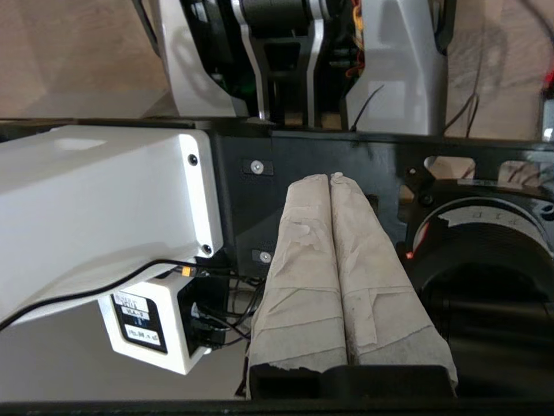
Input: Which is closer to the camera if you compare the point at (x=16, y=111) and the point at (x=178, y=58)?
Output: The point at (x=178, y=58).
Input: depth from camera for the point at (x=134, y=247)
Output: 12.8 in.
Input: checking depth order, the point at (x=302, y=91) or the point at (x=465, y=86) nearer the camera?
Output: The point at (x=302, y=91).
